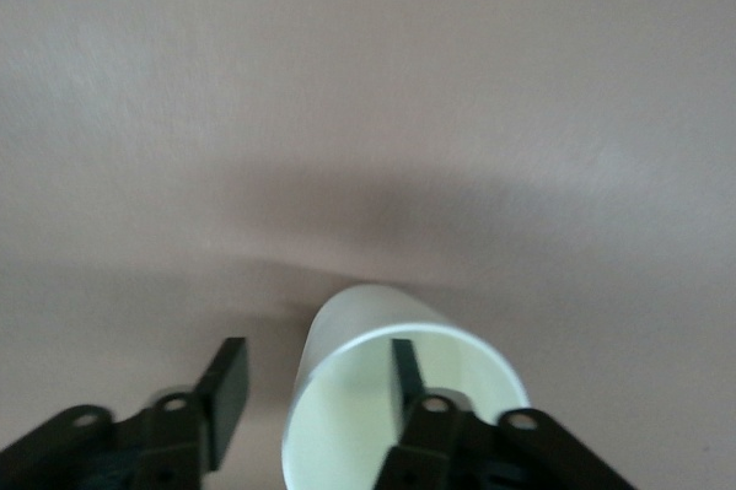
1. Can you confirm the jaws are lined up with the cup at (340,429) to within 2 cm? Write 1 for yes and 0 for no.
0
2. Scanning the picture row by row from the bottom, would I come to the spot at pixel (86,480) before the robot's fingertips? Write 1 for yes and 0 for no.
1.
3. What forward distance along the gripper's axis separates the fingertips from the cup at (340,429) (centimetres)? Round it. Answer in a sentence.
Along where the gripper points, the separation between its tips and the cup at (340,429) is 3 cm.
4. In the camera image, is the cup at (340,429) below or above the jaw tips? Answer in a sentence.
In the camera image, the cup at (340,429) is below the jaw tips.
